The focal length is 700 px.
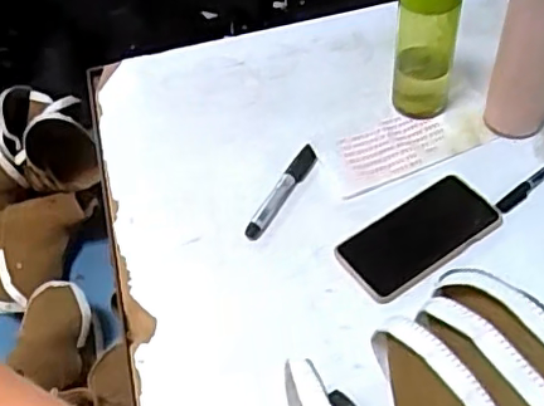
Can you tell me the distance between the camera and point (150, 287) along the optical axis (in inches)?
27.48

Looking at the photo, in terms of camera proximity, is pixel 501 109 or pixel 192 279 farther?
pixel 501 109

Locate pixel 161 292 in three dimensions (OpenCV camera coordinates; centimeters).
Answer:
(-10.8, 8.8, 69.4)

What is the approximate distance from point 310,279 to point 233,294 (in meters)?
0.077

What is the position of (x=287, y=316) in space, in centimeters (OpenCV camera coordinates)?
(1.5, 10.8, 67.5)

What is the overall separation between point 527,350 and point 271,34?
596 mm

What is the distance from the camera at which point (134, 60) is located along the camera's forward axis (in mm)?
924

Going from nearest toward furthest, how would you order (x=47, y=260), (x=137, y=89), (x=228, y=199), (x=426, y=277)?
1. (x=426, y=277)
2. (x=228, y=199)
3. (x=137, y=89)
4. (x=47, y=260)

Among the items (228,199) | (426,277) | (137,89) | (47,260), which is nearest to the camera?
(426,277)

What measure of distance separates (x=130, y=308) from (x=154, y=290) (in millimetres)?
28

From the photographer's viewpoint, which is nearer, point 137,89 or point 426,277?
point 426,277

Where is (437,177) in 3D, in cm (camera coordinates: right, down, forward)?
(18.0, -2.7, 76.2)

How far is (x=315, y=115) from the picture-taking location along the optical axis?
2.769 ft

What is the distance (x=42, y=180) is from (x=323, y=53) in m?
0.903

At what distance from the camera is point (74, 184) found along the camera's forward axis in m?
1.610

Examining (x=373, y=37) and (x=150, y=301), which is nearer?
(x=150, y=301)

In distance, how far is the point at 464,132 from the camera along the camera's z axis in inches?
31.75

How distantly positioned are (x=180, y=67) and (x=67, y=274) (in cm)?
79.0

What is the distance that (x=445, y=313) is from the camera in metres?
0.523

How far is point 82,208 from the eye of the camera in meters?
1.616

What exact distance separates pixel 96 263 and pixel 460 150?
0.988 m

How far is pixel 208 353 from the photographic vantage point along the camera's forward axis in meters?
0.675

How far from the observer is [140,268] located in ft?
2.325
